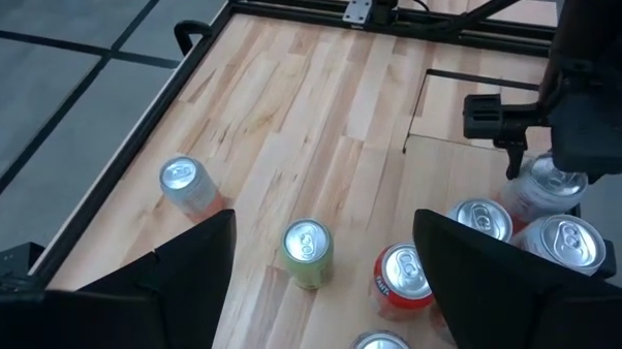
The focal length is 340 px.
Q: What is the distance that the fingertips are from the silver-topped can at column 480, row 214?
A: 300mm
